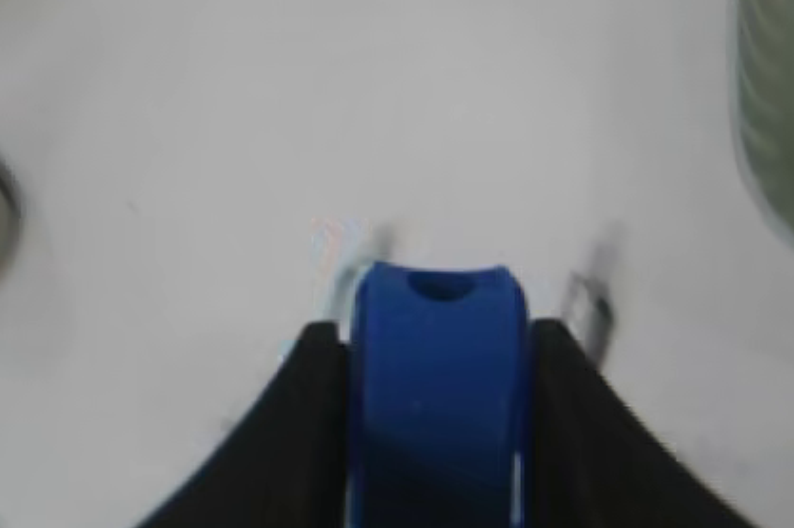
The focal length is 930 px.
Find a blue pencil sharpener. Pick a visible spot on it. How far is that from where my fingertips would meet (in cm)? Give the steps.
Where the fingertips would meet: at (428, 347), depth: about 12.1 cm
Blue pencil sharpener: at (434, 445), depth: about 9.9 cm
Forward = object depth - fingertip depth = 9.9 - 12.1 = -2.2 cm
Right of the fingertips: about 0.1 cm
Down from the fingertips: about 0.6 cm
Straight-line distance = sqrt(forward^2 + right^2 + down^2) = sqrt((-2.2)^2 + 0.1^2 + 0.6^2) = 2.3 cm
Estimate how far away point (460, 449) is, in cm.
9.9
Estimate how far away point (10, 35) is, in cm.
37.3
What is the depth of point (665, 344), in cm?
28.4
